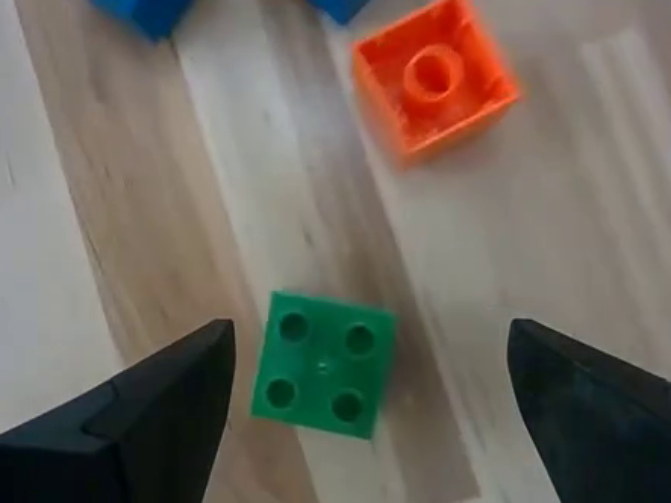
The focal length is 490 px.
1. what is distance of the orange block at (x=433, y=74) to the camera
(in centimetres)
~12.9 centimeters
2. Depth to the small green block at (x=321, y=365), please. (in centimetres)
~12.1 centimeters
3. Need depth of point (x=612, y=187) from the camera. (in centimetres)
~14.3 centimeters
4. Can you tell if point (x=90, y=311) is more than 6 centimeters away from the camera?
Yes
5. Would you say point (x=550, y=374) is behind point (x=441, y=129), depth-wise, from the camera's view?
No
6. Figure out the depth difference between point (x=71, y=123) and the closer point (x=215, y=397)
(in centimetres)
~5.7 centimeters
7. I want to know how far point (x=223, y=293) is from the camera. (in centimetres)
~14.4 centimeters
